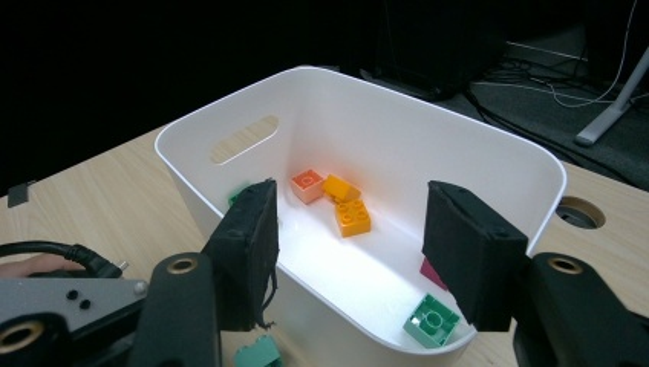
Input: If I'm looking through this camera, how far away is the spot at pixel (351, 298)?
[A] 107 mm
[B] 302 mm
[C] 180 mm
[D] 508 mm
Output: B
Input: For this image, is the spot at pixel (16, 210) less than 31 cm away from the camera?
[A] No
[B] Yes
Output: A
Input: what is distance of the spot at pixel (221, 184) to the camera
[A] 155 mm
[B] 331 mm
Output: B
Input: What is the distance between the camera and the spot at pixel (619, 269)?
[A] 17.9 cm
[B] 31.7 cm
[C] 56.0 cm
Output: B
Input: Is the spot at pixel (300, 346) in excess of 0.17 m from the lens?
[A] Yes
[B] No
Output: A
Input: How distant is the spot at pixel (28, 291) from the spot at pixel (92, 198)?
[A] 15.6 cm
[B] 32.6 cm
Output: B
